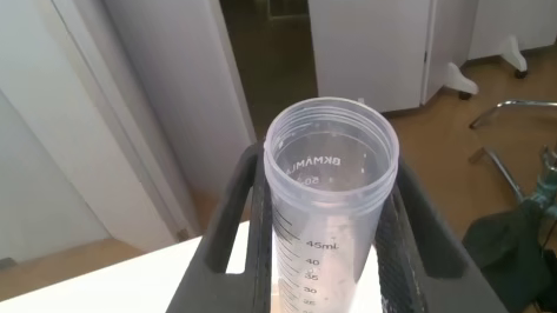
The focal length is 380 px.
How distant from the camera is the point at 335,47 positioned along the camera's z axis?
4.400ft

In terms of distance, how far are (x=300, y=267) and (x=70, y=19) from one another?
73.8 centimetres

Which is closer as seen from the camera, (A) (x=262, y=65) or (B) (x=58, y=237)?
(B) (x=58, y=237)

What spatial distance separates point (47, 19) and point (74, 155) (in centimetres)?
44.6

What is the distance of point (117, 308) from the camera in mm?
322

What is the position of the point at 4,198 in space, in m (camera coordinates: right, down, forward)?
(-0.837, 0.128, 1.178)

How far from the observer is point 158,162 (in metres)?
0.966

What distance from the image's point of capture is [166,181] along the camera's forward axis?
3.265 feet

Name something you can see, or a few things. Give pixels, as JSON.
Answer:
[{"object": "clear graduated tube", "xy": [320, 227]}]

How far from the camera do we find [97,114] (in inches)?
31.89

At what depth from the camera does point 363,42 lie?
4.358ft

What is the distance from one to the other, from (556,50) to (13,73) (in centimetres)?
203.3

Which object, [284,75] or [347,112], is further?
[284,75]

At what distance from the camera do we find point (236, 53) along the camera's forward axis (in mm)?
2198

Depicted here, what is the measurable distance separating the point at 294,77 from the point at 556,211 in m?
1.302

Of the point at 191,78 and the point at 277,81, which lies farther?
the point at 277,81

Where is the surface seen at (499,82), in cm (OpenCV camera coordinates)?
(93.3, -30.9, 158.7)

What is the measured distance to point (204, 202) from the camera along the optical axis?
137.0 centimetres
